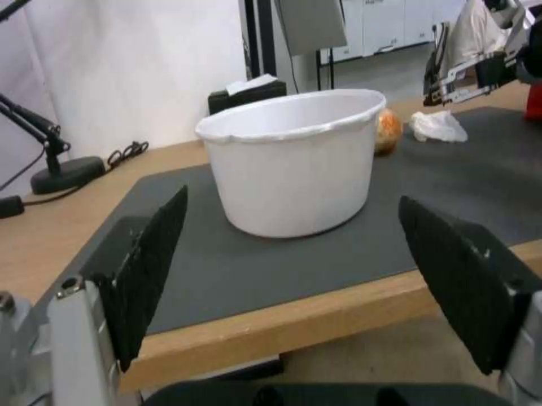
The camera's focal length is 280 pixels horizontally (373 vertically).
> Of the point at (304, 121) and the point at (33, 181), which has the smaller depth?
the point at (304, 121)
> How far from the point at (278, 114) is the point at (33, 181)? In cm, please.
54.3 centimeters
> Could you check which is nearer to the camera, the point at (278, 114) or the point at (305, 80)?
the point at (278, 114)
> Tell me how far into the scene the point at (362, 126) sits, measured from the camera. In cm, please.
27.0 centimeters
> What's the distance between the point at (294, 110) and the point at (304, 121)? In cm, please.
2.0 centimeters
